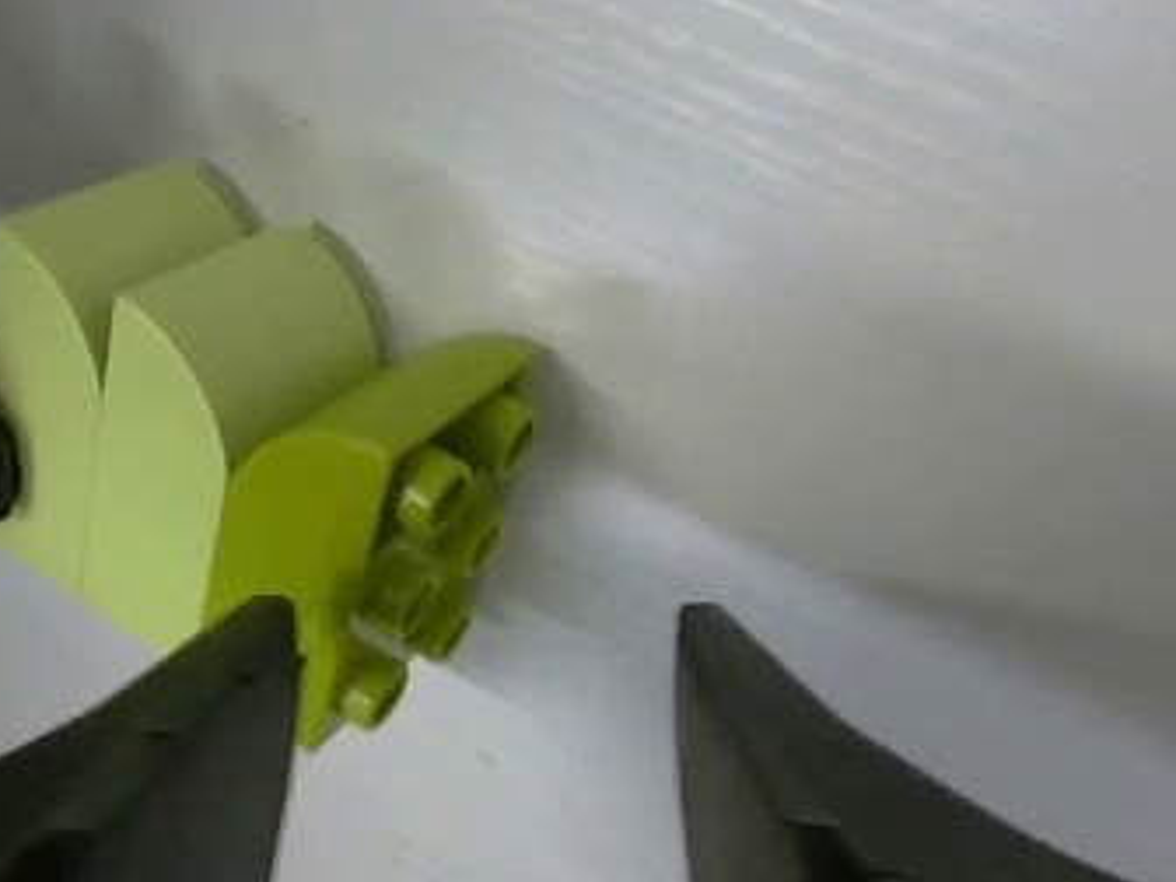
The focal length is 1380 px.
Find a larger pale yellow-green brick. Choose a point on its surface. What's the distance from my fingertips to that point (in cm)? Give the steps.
Where the fingertips would meet: at (480, 632), depth ≈ 14.9 cm
Larger pale yellow-green brick: at (260, 334), depth ≈ 16.1 cm
Ahead = object depth − fingertip depth = 16.1 − 14.9 = 1.2 cm
Right of the fingertips ≈ -2.6 cm
Down from the fingertips ≈ -3.3 cm
Distance = √(ahead² + right² + down²) = √(1.2² + (-2.6)² + (-3.3)²) = 4.4 cm
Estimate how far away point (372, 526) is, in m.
0.148
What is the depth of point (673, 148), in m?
0.153
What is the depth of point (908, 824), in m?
0.086
